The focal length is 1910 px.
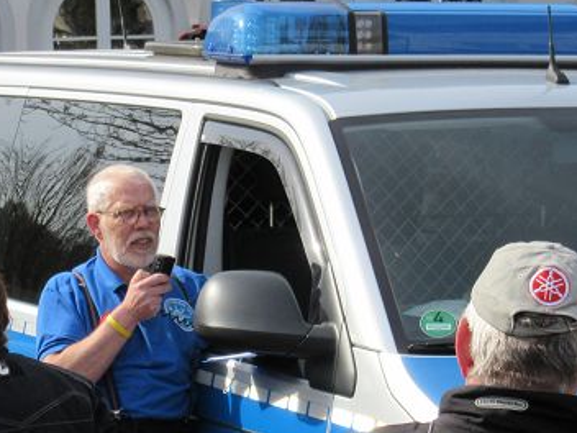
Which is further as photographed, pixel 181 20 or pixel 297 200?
pixel 181 20

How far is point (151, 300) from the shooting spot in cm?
474

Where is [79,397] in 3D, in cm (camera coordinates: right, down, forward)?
(-43, 37, 393)

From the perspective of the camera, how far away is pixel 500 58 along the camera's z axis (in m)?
5.57

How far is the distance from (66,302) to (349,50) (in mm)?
1201

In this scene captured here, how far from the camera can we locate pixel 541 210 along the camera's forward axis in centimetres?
468

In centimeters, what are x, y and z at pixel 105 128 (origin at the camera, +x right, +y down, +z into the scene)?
(-53, -26, 556)

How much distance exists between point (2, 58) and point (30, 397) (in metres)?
3.23

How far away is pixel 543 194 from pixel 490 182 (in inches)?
5.1

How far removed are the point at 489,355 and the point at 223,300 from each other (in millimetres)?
1602

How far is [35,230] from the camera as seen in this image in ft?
19.0

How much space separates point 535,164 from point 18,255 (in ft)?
5.98

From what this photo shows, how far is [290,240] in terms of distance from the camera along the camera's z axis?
17.0 ft

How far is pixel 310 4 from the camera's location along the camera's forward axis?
18.4 ft

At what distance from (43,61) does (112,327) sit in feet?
6.18

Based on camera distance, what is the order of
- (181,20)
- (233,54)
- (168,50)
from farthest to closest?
(181,20) > (168,50) > (233,54)

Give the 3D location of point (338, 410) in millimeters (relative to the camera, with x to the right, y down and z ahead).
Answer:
(111, 434, 4295)

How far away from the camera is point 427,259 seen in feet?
14.7

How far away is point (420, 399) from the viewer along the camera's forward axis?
4.05 metres

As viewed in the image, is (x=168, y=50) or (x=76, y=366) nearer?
(x=76, y=366)

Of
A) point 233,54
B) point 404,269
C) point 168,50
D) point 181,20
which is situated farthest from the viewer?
point 181,20

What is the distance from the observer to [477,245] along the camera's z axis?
457 cm
